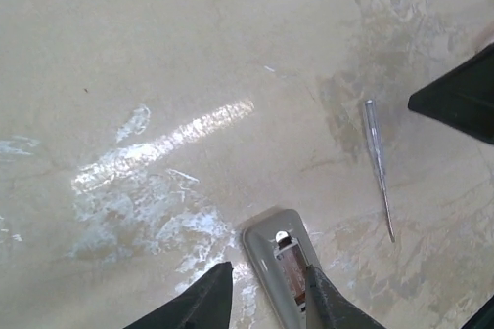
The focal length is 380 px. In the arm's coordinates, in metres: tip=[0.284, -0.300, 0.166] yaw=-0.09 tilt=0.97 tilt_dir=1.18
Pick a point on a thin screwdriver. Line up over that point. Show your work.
Thin screwdriver: pixel (373, 133)
Spot straight below the gripper: (193, 253)
Gap right in the image ≈ 0.165 m
Gap up in the image ≈ 0.110 m
Image right, in the arm's axes = (cos(yaw), sin(yaw)) = (cos(-0.09), sin(-0.09)) = (0.996, -0.090)
Image up, in the arm's axes = (-sin(yaw), cos(yaw)) = (0.090, 0.996)
Move = gap right × image right + gap up × image up = 0.165 × (0.996, -0.090) + 0.110 × (0.090, 0.996) = (0.174, 0.095) m
Goal = tip + move = (0.284, -0.300) + (0.174, 0.095) = (0.458, -0.205) m
Distance to move = √(0.174² + 0.095²) = 0.198 m
Lined up already (within 0.02 m)? 0.198 ≥ 0.02, so no
